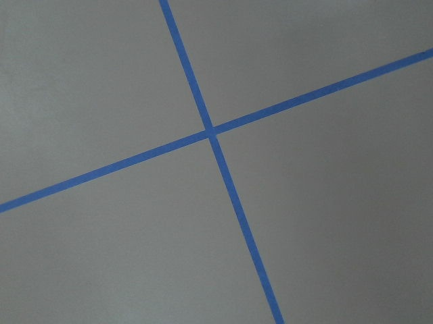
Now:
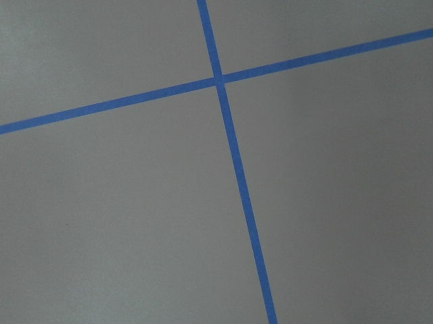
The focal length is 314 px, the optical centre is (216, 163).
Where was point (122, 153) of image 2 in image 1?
[129, 211]
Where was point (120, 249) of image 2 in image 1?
[137, 301]
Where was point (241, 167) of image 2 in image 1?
[241, 211]
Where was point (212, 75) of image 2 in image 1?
[203, 129]
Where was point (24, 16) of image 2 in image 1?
[27, 96]
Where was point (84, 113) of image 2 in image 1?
[90, 178]
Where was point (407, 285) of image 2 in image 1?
[420, 309]
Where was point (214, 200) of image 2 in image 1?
[219, 245]
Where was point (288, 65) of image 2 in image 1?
[274, 109]
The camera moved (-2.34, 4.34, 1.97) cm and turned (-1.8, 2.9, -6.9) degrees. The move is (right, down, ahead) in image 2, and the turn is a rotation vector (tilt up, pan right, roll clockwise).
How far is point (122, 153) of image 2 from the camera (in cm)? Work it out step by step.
Match in image 1: (129, 211)
Lens distortion: small
Corrected for the turn = (129, 211) rotated by (1.8, -2.9, 6.9) degrees = (107, 190)
Disparity in y = 190 - 153 = 37 px
Pixels from centre = 190 - 163 = 27 px
Depth = (focal length · move down - pixels from centre · move ahead) / disparity = (314 · 4.34 - 27 · 1.97) / 37 = (1362.76 - 53.19) / 37 = 1309.57 / 37 = 35.4 cm
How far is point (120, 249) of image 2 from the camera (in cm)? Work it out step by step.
Match in image 1: (137, 301)
Lens distortion: small
Corrected for the turn = (137, 301) rotated by (1.8, -2.9, 6.9) degrees = (105, 280)
Disparity in y = 280 - 249 = 31 px
Pixels from centre = 280 - 163 = 117 px
Depth = (focal length · move down - pixels from centre · move ahead) / disparity = (314 · 4.34 - 117 · 1.97) / 31 = (1362.76 - 230.49) / 31 = 1132.27 / 31 = 36.5 cm
